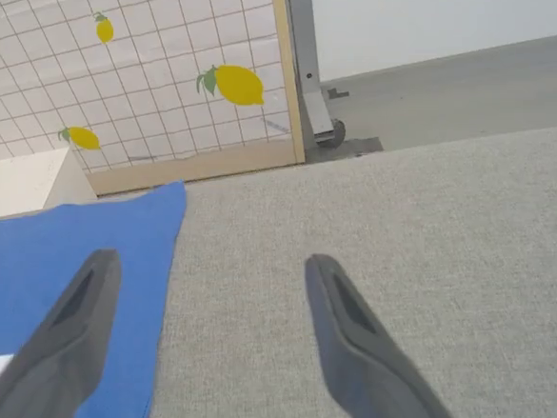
[request] Seen from the camera, which is farther off, point <517, 215> or the lemon-print grid panel seen at <13, 51>? Use a full sentence.
[reply] Between point <517, 215> and the lemon-print grid panel seen at <13, 51>, the object deeper in the scene is the lemon-print grid panel seen at <13, 51>.
[request] Let me know whether point <255, 202> is farther from the camera than 100 cm. Answer yes or no.
[reply] No
[request] Of point <293, 145> and point <135, 266>, which lies nearer to the camera? Use a full sentence.
[reply] In the depth comparison of point <293, 145> and point <135, 266>, the closer one is point <135, 266>.
[request] Say the depth of point <230, 104>. Use a full sentence.
[reply] Relative to the camera, point <230, 104> sits at a depth of 89.1 cm.
[request] In this picture, how far from the camera is point <280, 85>? Use a full sentence.
[reply] The scene depth at point <280, 85> is 87.2 cm.
[request] Depth estimate for point <489, 127>, please. Use a full sentence.
[reply] Point <489, 127> lies at roughly 96.4 cm from the camera.
